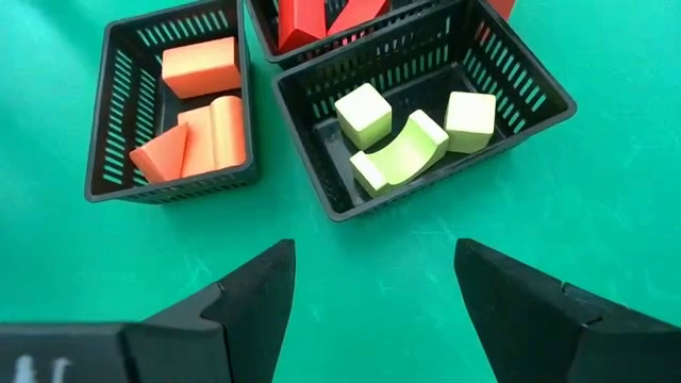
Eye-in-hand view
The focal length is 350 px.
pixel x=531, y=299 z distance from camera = 68 mm.
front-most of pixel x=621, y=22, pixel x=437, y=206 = Pixel x=437, y=206.
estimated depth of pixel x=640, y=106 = 245 mm.
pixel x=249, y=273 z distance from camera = 77 mm.
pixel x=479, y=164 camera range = 242 mm.
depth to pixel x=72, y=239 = 261 mm.
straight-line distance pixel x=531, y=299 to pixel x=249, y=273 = 60 mm.
